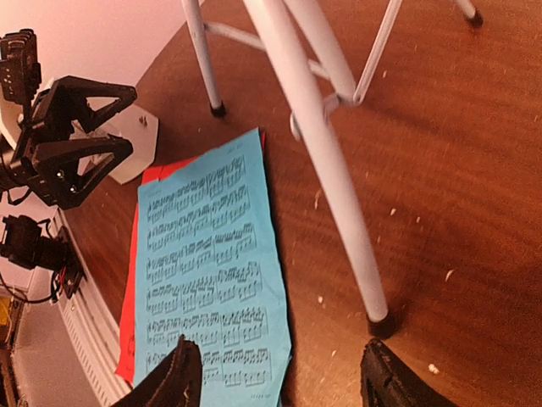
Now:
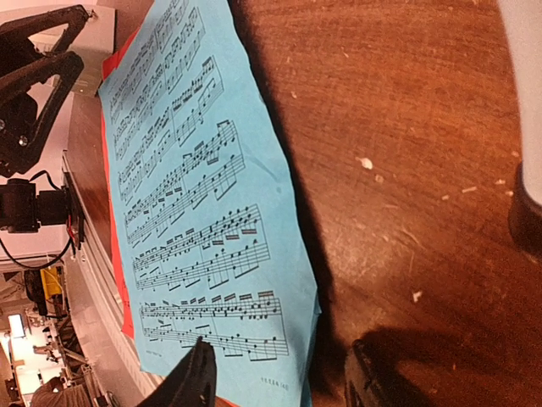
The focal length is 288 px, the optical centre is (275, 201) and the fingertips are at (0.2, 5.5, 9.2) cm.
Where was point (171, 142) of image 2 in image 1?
[210, 260]
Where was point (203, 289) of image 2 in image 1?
[218, 347]
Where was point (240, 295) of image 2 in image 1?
[246, 350]
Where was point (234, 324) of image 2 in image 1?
[237, 366]
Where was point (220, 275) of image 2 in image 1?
[234, 340]
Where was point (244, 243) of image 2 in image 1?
[253, 325]
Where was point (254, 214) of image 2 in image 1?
[263, 311]
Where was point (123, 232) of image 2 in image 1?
[143, 302]
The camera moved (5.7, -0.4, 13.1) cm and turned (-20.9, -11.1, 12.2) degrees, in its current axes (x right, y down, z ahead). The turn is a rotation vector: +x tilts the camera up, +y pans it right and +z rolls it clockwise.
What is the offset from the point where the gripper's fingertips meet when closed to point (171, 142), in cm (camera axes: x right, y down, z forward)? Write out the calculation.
Match in image 1: (210, 260)
Lens distortion: small
Corrected for the turn = (210, 260) rotated by (20.9, 11.1, -12.2) degrees = (270, 160)
Shift in x = 270 − 171 = 99 px
Pixels from centre = 270 − 275 = -5 px
Depth = (focal length × move right − pixels from centre × move ahead) / shift = (288 × 5.7 − (-5) × 13.1) / 99 = (1641.6 − (-65.5)) / 99 = 1707.1 / 99 = 17.2 cm
Right of the camera ≈ -6.6 cm
Down from the camera ≈ -3.7 cm
From the fingertips = (right, down, depth) − fingertips = (-6.6, -3.7, 17.2) − (0.2, 5.5, 9.2) = (-6.8, -9.2, 8.0) cm
Between the fingers? no
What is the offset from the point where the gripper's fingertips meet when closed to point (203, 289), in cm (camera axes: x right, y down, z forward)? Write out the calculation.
Match in image 1: (218, 347)
Lens distortion: large, but it mostly cancels out here
Corrected for the turn = (218, 347) rotated by (20.9, 11.1, -12.2) degrees = (296, 233)
Shift in x = 296 − 203 = 93 px
Pixels from centre = 296 − 275 = 21 px
Depth = (focal length × move right − pixels from centre × move ahead) / shift = (288 × 5.7 − 21 × 13.1) / 93 = (1641.6 − 275.1) / 93 = 1366.5 / 93 = 14.7 cm
Right of the camera ≈ -3.8 cm
Down from the camera ≈ 4.7 cm
From the fingertips = (right, down, depth) − fingertips = (-3.8, 4.7, 14.7) − (0.2, 5.5, 9.2) = (-4.0, -0.8, 5.5) cm
Between the fingers? no
